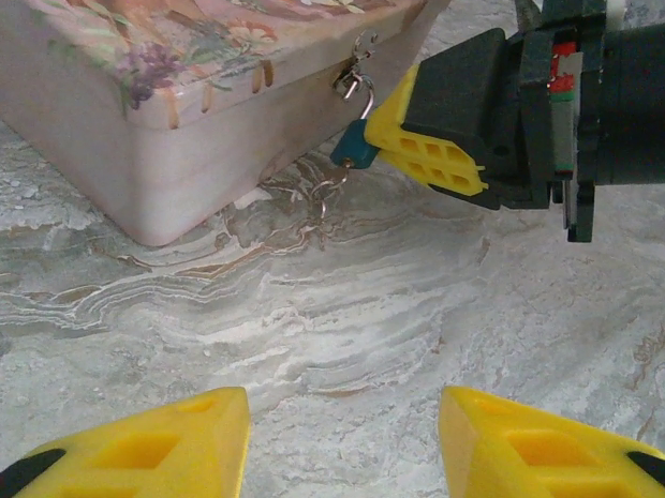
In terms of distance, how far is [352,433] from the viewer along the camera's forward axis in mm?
174

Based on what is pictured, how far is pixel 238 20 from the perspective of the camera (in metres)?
0.16

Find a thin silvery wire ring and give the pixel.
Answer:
[324,199]

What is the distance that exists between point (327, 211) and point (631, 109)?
146 millimetres

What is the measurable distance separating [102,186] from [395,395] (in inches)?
6.06

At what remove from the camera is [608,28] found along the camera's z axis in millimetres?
129

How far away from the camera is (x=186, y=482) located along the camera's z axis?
0.197 ft

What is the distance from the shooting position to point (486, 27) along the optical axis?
1.568 ft

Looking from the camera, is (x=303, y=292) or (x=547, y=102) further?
(x=303, y=292)

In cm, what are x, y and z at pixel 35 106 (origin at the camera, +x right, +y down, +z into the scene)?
(-11.6, -5.6, 16.2)

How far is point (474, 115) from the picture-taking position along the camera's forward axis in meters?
0.14

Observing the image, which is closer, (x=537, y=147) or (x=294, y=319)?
(x=537, y=147)

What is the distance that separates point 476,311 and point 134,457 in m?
0.20

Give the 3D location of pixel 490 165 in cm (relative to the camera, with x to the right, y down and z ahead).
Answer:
(5.9, -3.1, 15.7)

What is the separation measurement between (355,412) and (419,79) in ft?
0.45

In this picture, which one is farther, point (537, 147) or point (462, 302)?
point (462, 302)

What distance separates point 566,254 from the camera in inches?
11.49

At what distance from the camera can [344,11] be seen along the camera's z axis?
18.4 centimetres
